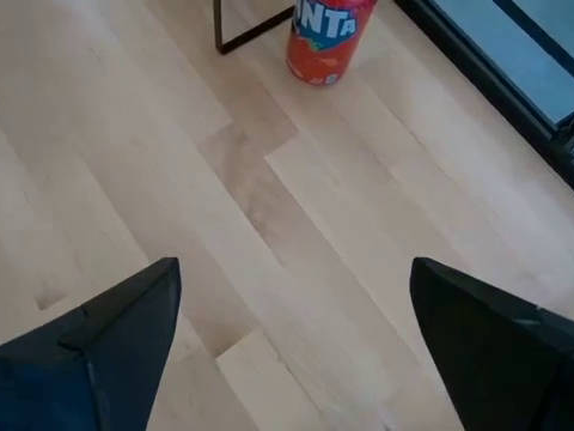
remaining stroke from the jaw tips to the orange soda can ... 0.253m
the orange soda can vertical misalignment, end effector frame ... 0.092m up
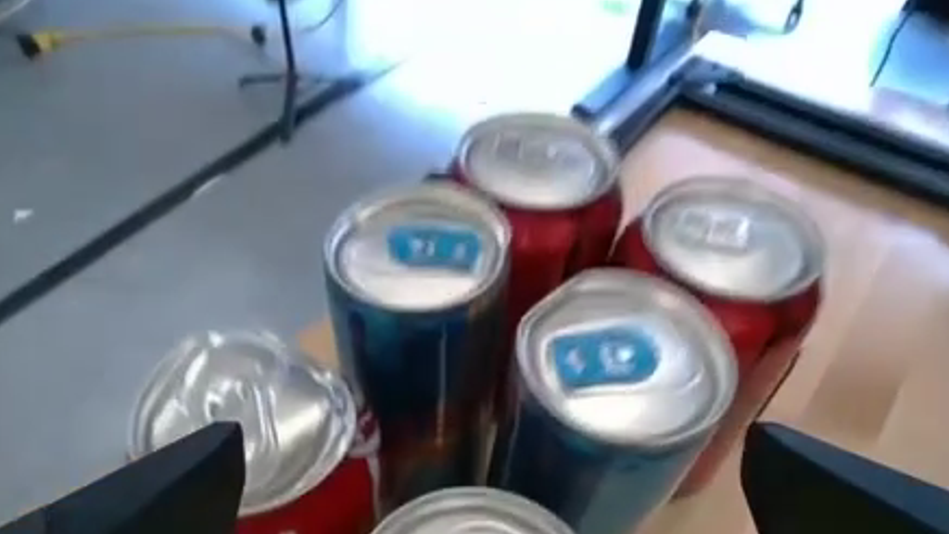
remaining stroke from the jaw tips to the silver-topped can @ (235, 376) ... 0.060m
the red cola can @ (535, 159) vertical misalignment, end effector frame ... 0.028m up
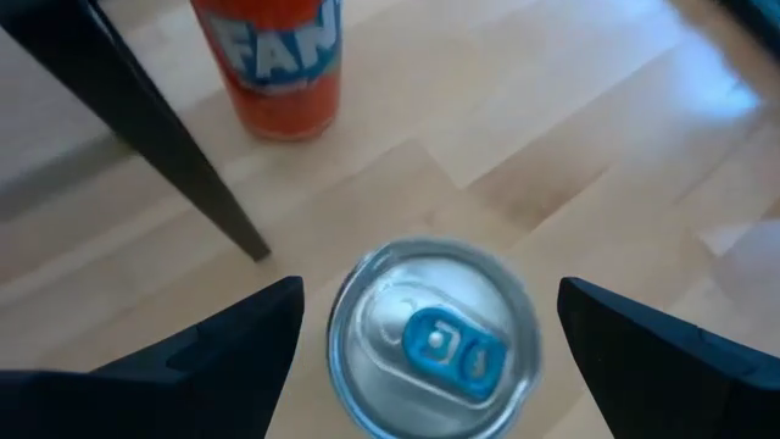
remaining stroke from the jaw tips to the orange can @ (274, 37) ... 0.076m
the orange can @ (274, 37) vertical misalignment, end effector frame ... 0.072m up
